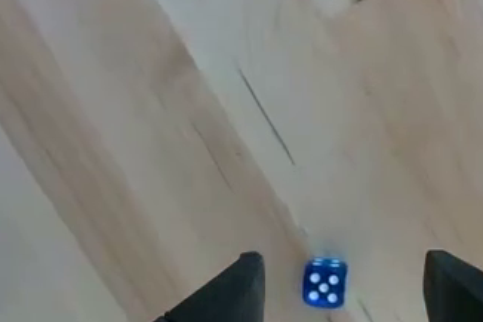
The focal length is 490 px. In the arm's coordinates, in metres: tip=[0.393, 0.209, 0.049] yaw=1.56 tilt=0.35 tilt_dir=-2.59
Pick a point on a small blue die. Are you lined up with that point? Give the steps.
Small blue die: at (328, 269)
Spot straight below the gripper: (372, 242)
Gap right in the image ≈ -0.014 m
Gap up in the image ≈ -0.007 m
Image right, in the arm's axes = (cos(yaw), sin(yaw)) = (cos(1.56), sin(1.56)) = (0.011, 1.000)
Image up, in the arm's axes = (-sin(yaw), cos(yaw)) = (-1.000, 0.011)
Move = gap right × image right + gap up × image up = -0.014 × (0.011, 1.000) + (-0.007) × (-1.000, 0.011) = (0.007, -0.014) m
Goal = tip + move = (0.393, 0.209) + (0.007, -0.014) = (0.400, 0.195) m
Length of the move = √(0.007² + (-0.014)²) = 0.016 m
Lined up (within 0.02 m)? 0.016 < 0.02, so yes
